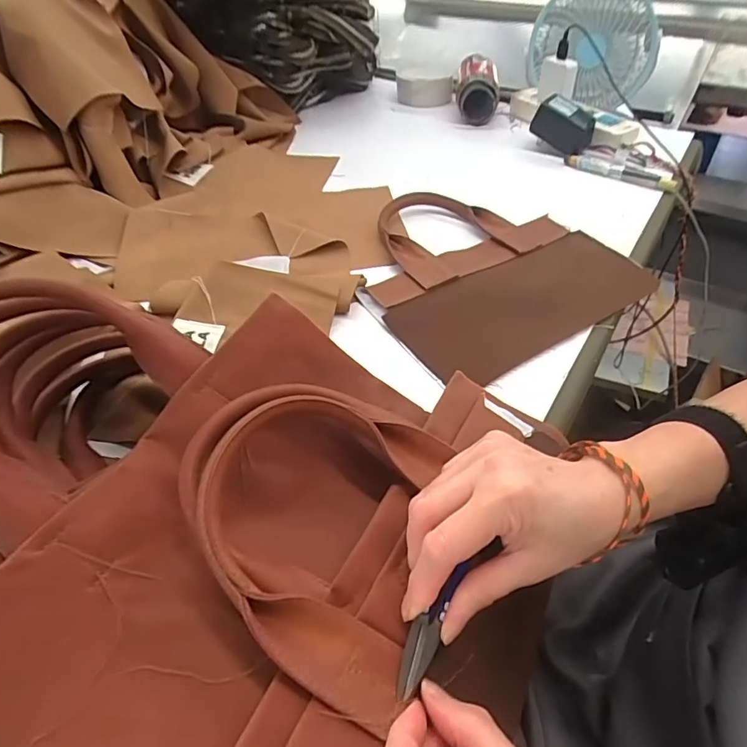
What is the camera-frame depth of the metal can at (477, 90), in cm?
73.9
